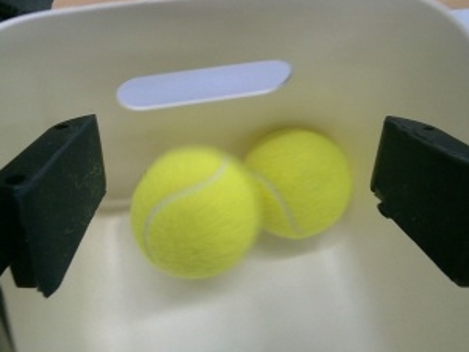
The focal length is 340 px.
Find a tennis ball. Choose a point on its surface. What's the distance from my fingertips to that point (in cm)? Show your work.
Where the fingertips would meet: pixel (231, 149), depth ~ 10.8 cm
Tennis ball: pixel (196, 210), depth ~ 16.7 cm
Forward = object depth - fingertip depth = 16.7 - 10.8 = 5.9 cm
Right of the fingertips ~ -1.5 cm
Down from the fingertips ~ 2.7 cm
Total distance = sqrt(forward**2 + right**2 + down**2) = sqrt(5.9**2 + (-1.5)**2 + 2.7**2) = 6.7 cm
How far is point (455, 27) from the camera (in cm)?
12.2
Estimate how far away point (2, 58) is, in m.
0.121
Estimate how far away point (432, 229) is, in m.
0.080
